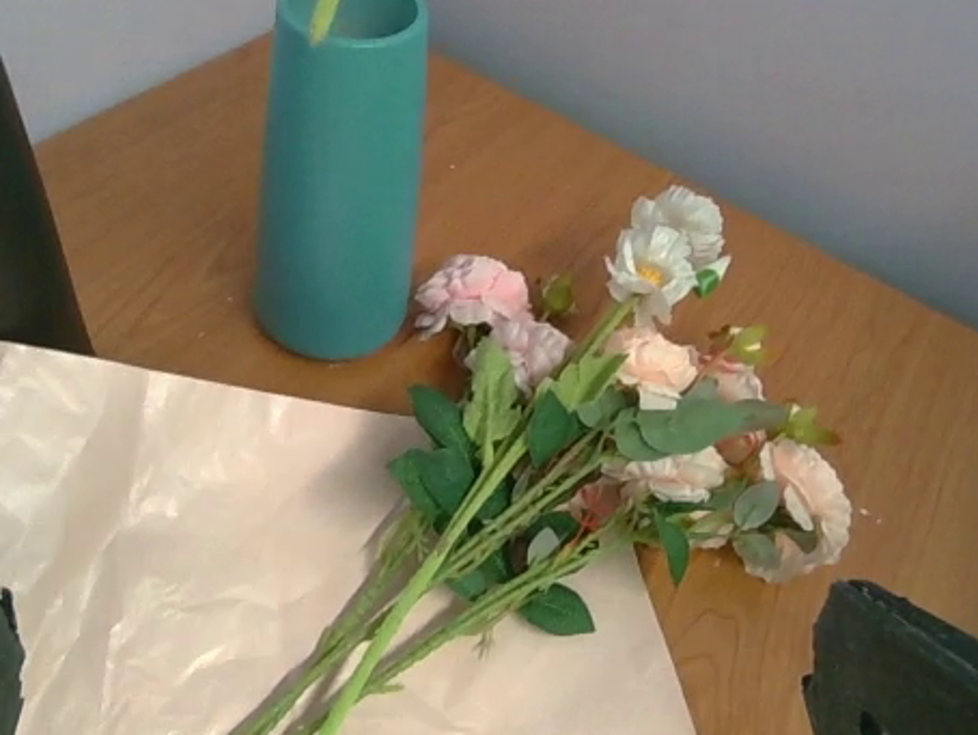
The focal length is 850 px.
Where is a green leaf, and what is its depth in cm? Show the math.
Pixel: (559, 608)
Endpoints: (520, 609), (587, 609)
Span in the image = 587 − 520 = 67 px
Actual span ≈ 3.5 cm
Depth = focal length × actual span / span in the image = 850 × 3.5 / 67 = 44.4 cm
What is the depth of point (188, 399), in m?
0.434
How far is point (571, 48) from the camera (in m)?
0.761
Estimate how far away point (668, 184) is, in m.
0.699
